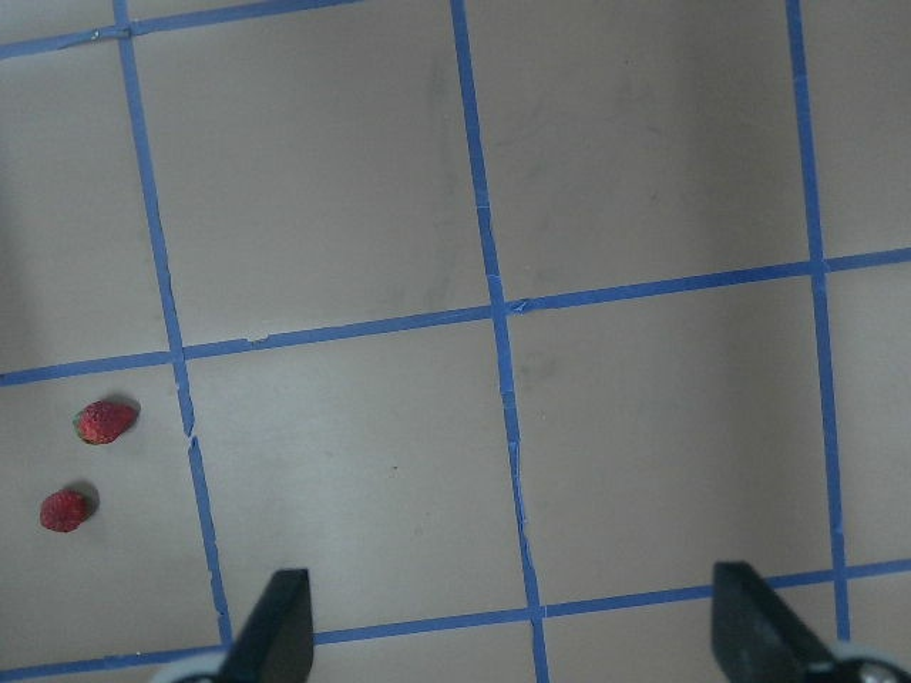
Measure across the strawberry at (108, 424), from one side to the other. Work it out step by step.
True size ≈ 3.0 cm
Opposite edges: (90, 406), (119, 435)
Apparent size = √((119 − 90)² + (435 − 406)²) = 41 px
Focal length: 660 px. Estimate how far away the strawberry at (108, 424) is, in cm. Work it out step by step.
Distance = focal length × true size / apparent size = 660 × 3.0 / 41 = 48.3 cm
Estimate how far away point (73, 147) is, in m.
0.48
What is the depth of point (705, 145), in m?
0.48
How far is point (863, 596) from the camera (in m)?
0.51
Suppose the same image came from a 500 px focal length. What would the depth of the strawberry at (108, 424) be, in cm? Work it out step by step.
Distance = focal length × true size / apparent size = 500 × 3.0 / 41 = 36.6 cm
